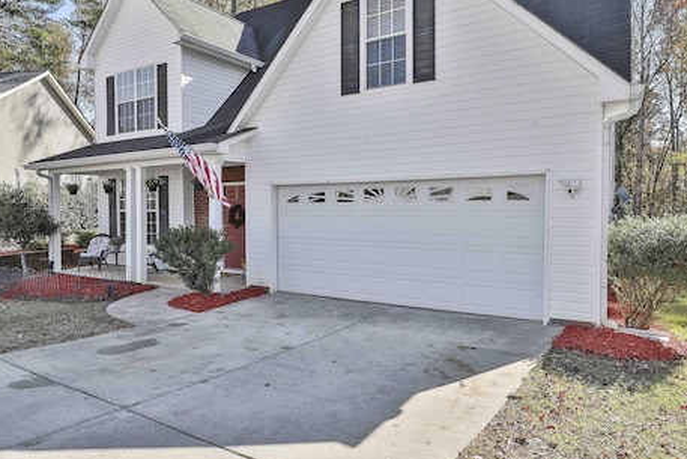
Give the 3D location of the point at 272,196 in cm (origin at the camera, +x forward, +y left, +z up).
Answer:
(990, 144, 68)

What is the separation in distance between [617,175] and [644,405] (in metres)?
14.9

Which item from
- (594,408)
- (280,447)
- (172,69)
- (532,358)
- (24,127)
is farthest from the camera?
(24,127)

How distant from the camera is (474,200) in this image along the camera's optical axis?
8028mm

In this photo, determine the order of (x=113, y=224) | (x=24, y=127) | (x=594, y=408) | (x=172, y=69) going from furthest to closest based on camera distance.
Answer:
(x=24, y=127)
(x=113, y=224)
(x=172, y=69)
(x=594, y=408)

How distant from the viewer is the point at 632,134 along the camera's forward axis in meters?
18.6

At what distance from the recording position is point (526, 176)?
7.62 metres

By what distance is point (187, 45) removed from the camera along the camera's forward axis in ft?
36.4

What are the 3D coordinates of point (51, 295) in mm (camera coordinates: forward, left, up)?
(9831, 5934, -1337)

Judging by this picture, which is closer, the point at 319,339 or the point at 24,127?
the point at 319,339

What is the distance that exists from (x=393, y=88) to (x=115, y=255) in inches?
368

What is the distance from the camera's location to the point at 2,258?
1208cm

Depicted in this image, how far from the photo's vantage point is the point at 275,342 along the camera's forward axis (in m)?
6.55

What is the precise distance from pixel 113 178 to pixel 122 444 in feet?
37.7

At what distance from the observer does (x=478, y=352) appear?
615 cm

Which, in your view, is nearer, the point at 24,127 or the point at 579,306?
the point at 579,306

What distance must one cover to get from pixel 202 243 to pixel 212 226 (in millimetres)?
578

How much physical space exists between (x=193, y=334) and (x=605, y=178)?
6134 mm

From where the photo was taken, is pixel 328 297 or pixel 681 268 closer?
pixel 681 268

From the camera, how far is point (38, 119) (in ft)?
64.9

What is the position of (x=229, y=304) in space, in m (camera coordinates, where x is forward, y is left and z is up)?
(8.93, 2.07, -1.34)

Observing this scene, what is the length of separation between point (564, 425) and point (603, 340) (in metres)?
2.67

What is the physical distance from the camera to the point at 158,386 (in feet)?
16.0
